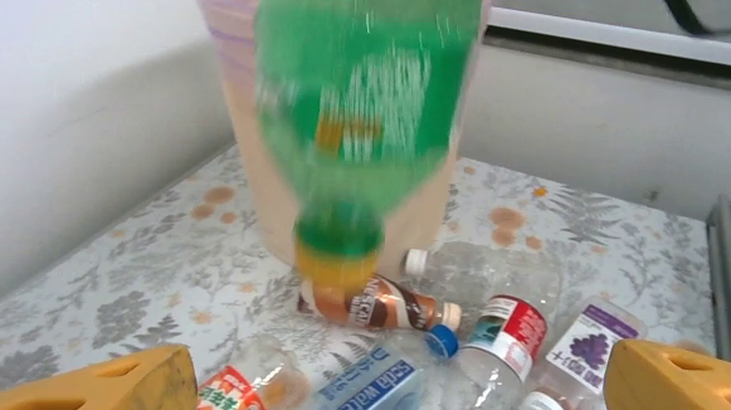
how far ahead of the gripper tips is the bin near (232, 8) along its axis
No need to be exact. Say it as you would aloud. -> thirty-six centimetres
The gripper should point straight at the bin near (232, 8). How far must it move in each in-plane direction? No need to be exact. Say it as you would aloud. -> left: fourteen centimetres / up: three centimetres
